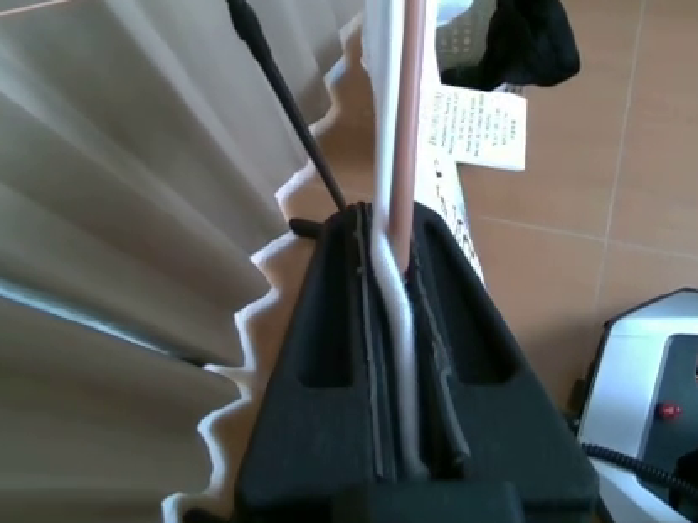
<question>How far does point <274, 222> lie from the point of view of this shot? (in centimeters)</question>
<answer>about 143.4 centimeters</answer>
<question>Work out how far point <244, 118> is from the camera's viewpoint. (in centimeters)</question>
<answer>about 120.9 centimeters</answer>
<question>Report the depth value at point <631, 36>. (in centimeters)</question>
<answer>about 150.3 centimeters</answer>
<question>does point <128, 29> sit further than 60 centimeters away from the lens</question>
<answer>yes</answer>
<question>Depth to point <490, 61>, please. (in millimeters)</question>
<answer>about 1231 millimeters</answer>
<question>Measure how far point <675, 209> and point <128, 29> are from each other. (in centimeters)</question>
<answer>about 124.4 centimeters</answer>
